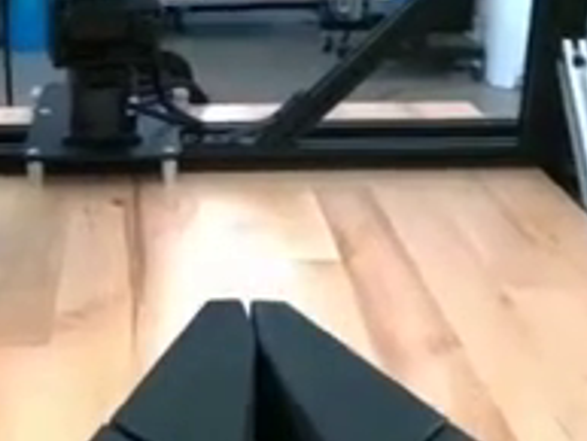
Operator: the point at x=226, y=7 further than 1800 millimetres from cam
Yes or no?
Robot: Yes
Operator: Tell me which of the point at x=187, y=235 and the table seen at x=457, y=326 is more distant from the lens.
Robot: The point at x=187, y=235
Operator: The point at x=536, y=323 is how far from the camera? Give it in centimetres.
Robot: Approximately 60.3 centimetres
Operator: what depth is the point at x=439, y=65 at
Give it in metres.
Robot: Approximately 3.882 metres
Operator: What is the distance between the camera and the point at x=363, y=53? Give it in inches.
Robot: Approximately 31.8 inches
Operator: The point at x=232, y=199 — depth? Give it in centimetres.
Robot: Approximately 75.9 centimetres
